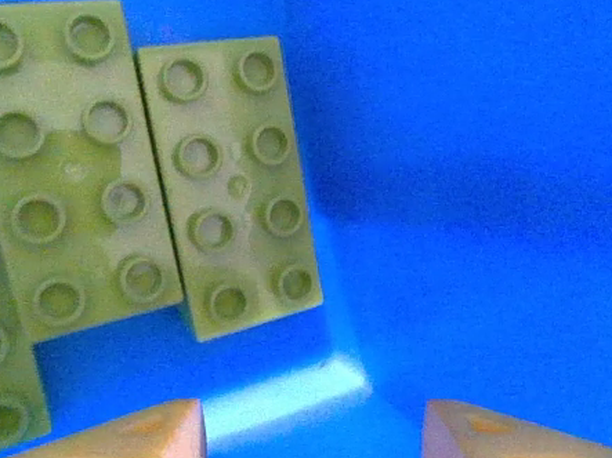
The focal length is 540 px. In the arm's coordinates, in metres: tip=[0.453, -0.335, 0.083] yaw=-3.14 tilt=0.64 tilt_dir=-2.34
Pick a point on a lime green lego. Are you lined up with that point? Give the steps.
Lime green lego: pixel (216, 97)
Going straight down, the gripper lands at: (219, 360)
Error right in the picture ≈ -0.008 m
Error up in the picture ≈ 0.062 m
Picture right, in the arm's axes = (cos(yaw), sin(yaw)) = (cos(-3.14), sin(-3.14)) = (-1.000, -0.002)
Picture up, in the arm's axes = (-sin(yaw), cos(yaw)) = (0.002, -1.000)
Move = error right × picture right + error up × picture up = -0.008 × (-1.000, -0.002) + 0.062 × (0.002, -1.000) = (0.008, -0.062) m
Goal = tip + move = (0.453, -0.335) + (0.008, -0.062) = (0.461, -0.397) m
Length of the move = √(0.008² + (-0.062)²) = 0.063 m
Lined up (within 0.02 m)? 0.063 ≥ 0.02, so no
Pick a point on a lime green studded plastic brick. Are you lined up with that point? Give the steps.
Lime green studded plastic brick: pixel (44, 71)
Going straight down, the gripper lands at: (219, 360)
Error right in the picture ≈ -0.040 m
Error up in the picture ≈ 0.064 m
Picture right, in the arm's axes = (cos(yaw), sin(yaw)) = (cos(-3.14), sin(-3.14)) = (-1.000, -0.002)
Picture up, in the arm's axes = (-sin(yaw), cos(yaw)) = (0.002, -1.000)
Move = error right × picture right + error up × picture up = -0.040 × (-1.000, -0.002) + 0.064 × (0.002, -1.000) = (0.040, -0.064) m
Goal = tip + move = (0.453, -0.335) + (0.040, -0.064) = (0.493, -0.399) m
Length of the move = √(0.040² + (-0.064)²) = 0.075 m
Lined up (within 0.02 m)? 0.075 ≥ 0.02, so no
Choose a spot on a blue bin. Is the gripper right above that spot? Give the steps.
Blue bin: pixel (524, 73)
Going straight down, the gripper lands at: (219, 360)
Error right in the picture ≈ 0.020 m
Error up in the picture ≈ 0.057 m
Picture right, in the arm's axes = (cos(yaw), sin(yaw)) = (cos(-3.14), sin(-3.14)) = (-1.000, -0.002)
Picture up, in the arm's axes = (-sin(yaw), cos(yaw)) = (0.002, -1.000)
Move = error right × picture right + error up × picture up = 0.020 × (-1.000, -0.002) + 0.057 × (0.002, -1.000) = (-0.020, -0.057) m
Goal = tip + move = (0.453, -0.335) + (-0.020, -0.057) = (0.433, -0.392) m
Length of the move = √((-0.020)² + (-0.057)²) = 0.060 m
Lined up (within 0.02 m)? 0.060 ≥ 0.02, so no
